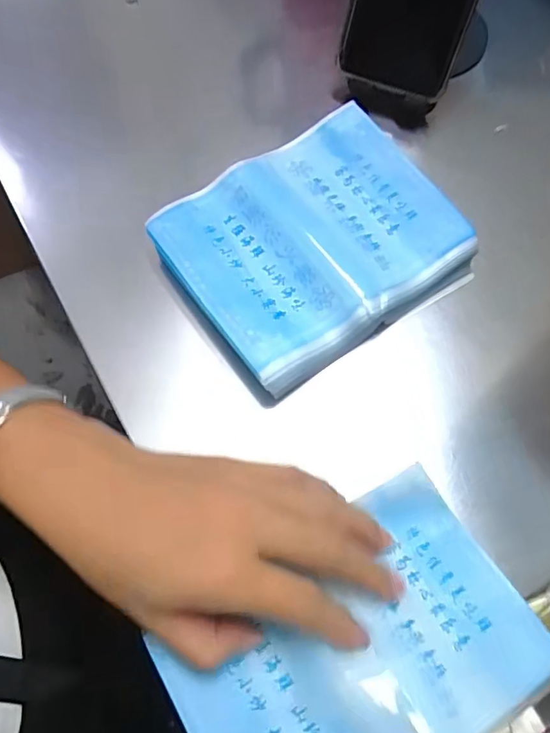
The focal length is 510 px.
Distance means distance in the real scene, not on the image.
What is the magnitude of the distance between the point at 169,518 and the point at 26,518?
0.063 m

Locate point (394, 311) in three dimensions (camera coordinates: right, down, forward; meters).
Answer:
(0.069, -0.031, 0.294)

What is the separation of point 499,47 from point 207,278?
1.103 feet

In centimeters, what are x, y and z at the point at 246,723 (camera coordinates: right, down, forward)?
(-1.3, 15.7, 22.0)

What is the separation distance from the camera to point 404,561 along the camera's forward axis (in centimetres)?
25.3

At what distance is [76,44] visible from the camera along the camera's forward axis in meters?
0.599

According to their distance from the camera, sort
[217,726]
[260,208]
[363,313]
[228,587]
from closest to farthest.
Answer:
1. [228,587]
2. [217,726]
3. [363,313]
4. [260,208]

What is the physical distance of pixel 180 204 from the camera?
1.034 ft

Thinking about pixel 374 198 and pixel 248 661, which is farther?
pixel 374 198

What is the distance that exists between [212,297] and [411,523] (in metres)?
0.162

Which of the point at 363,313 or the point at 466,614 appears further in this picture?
the point at 363,313

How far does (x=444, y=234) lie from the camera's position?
0.300m

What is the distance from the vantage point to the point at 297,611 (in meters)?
0.211

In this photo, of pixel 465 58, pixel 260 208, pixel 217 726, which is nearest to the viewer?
pixel 217 726

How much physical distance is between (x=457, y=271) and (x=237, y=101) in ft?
1.435

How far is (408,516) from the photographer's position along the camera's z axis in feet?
0.849

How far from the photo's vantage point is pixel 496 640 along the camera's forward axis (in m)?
0.233

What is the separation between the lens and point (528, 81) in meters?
0.469

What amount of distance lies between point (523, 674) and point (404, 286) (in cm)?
20.1

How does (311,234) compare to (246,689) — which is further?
(311,234)

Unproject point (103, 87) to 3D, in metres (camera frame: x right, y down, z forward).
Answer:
(-0.218, -0.353, 0.671)

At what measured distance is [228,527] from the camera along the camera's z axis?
0.211 m

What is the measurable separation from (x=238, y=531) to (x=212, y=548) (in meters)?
0.014
